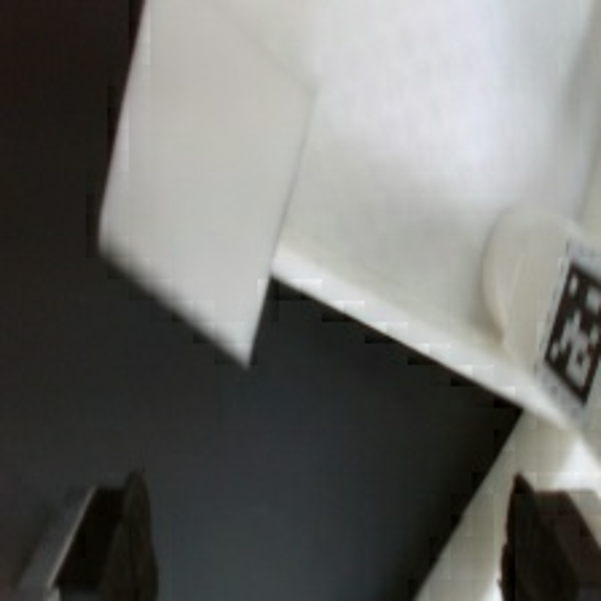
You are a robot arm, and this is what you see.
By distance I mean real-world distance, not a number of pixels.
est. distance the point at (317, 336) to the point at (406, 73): 71 mm
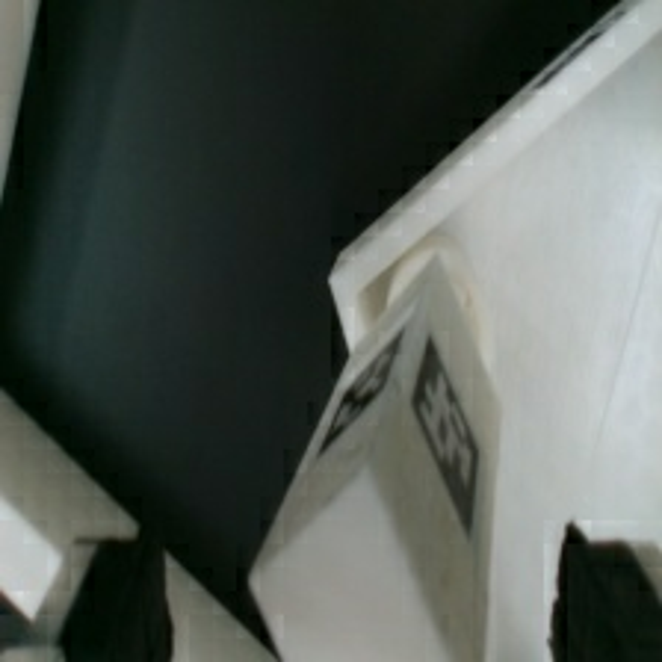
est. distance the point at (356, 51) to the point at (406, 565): 115 mm
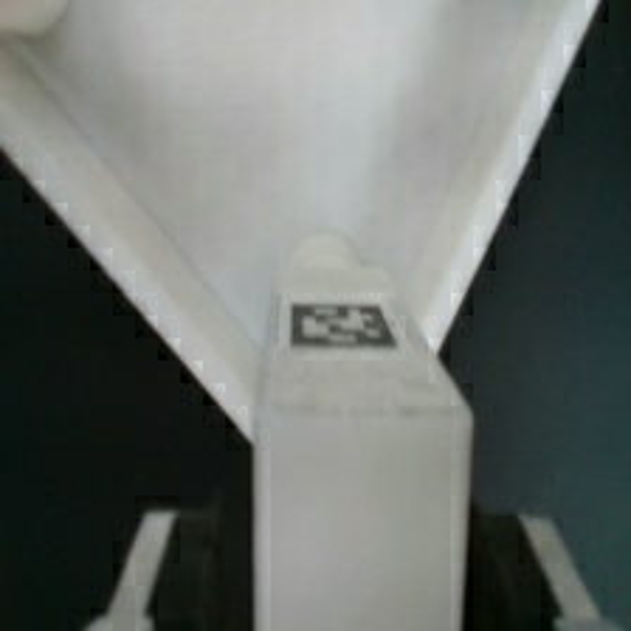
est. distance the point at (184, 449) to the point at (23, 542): 63 mm
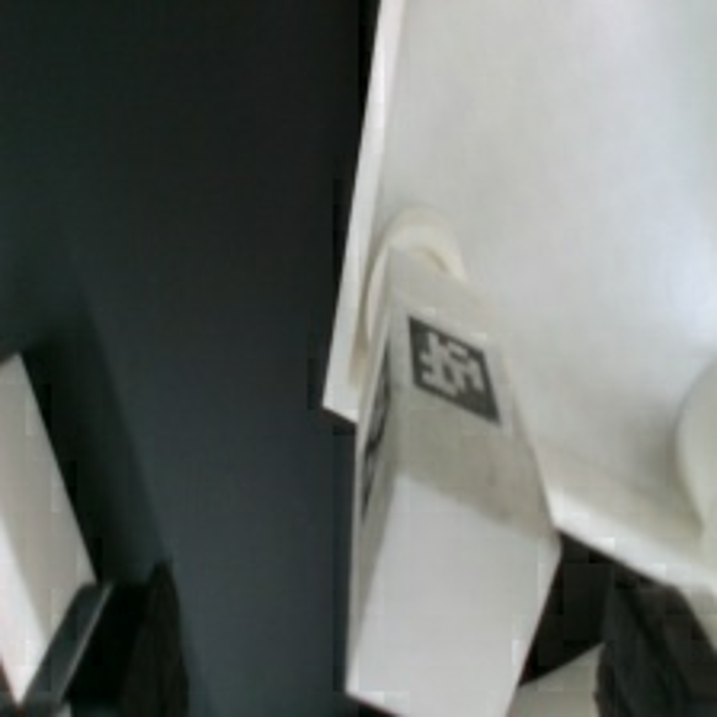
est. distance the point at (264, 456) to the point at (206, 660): 64 mm
